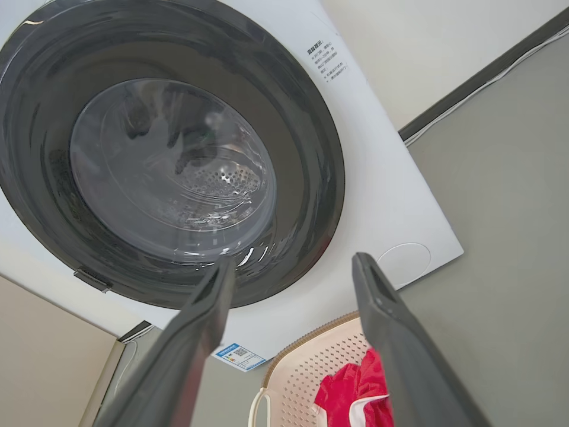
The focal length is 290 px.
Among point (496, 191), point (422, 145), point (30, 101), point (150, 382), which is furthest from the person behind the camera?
point (422, 145)

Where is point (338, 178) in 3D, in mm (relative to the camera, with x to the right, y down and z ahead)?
(77, -50, 411)

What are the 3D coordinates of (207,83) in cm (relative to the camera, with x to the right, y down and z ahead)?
(-9.2, -15.6, 35.1)

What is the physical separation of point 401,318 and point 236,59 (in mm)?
337

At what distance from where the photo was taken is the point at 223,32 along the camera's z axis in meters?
0.313

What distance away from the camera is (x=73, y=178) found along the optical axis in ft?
1.429

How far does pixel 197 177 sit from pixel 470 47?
78.7cm

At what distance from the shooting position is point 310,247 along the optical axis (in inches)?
18.61

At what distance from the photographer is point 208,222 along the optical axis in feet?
1.714

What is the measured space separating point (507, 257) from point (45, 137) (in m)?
0.759

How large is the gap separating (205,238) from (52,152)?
25.5 centimetres

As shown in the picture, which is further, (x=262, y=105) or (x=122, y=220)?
(x=122, y=220)

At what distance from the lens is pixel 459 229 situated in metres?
0.609

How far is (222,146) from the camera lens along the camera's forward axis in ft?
1.497

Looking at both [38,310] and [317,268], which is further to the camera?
[38,310]

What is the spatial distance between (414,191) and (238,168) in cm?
28.8

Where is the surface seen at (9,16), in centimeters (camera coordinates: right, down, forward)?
(-33.4, -23.8, 33.5)

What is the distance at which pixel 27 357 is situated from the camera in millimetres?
1046

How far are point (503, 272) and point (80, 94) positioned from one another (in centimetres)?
70.5

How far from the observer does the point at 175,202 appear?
51.1cm

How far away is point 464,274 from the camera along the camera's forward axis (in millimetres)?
545

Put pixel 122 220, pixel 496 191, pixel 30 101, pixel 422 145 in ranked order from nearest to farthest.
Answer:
1. pixel 30 101
2. pixel 122 220
3. pixel 496 191
4. pixel 422 145

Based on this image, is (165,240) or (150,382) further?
(165,240)
